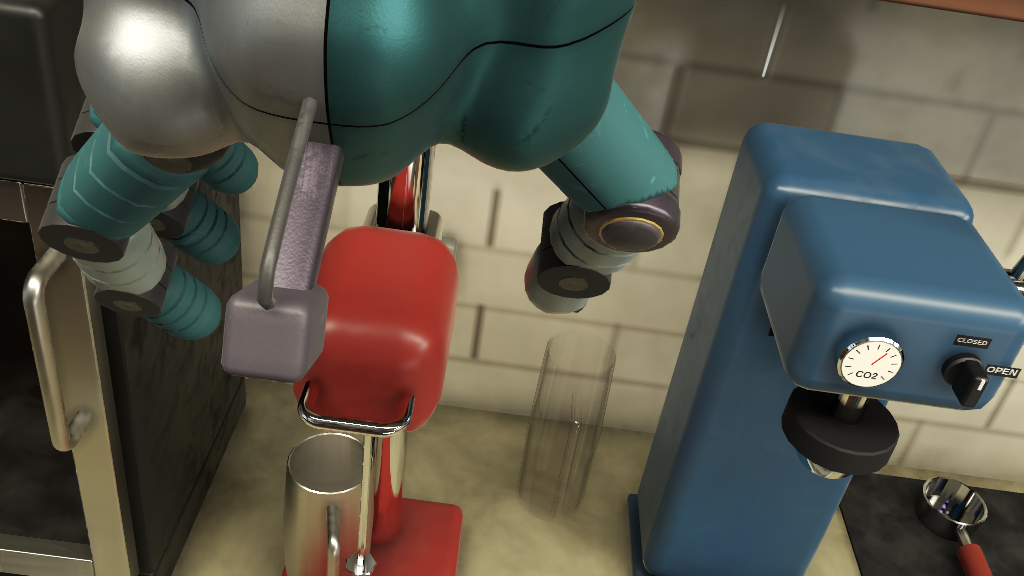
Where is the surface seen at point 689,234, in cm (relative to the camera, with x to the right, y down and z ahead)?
(18.2, -5.5, 95.8)

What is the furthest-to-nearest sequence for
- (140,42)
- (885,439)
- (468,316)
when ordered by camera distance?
(468,316), (885,439), (140,42)

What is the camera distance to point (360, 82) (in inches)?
8.06

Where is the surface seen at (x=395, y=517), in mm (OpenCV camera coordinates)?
(-110, 216, 877)

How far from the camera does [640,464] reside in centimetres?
106.7

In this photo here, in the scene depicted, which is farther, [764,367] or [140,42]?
[764,367]

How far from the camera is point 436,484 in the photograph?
3.283ft

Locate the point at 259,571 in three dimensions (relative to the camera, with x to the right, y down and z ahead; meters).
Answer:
(-0.239, 0.268, 0.881)

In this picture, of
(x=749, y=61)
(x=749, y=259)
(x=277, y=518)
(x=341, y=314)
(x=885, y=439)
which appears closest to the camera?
(x=341, y=314)

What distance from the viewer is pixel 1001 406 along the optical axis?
1.063 m

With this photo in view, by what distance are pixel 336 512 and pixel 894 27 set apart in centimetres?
64.1

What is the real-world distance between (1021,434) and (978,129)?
0.411m

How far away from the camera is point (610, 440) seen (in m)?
1.093

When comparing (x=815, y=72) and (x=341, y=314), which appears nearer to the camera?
(x=341, y=314)

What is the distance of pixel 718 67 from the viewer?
857mm

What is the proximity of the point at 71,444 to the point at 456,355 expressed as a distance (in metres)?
0.484

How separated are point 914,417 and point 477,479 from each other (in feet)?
1.678

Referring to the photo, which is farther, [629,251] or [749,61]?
[749,61]

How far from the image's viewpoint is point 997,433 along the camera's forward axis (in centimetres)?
108.6

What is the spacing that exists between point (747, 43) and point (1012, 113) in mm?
261

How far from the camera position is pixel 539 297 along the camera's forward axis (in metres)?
0.412

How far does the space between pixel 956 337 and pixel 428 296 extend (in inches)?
12.96

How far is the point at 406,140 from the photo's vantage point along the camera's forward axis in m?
0.231
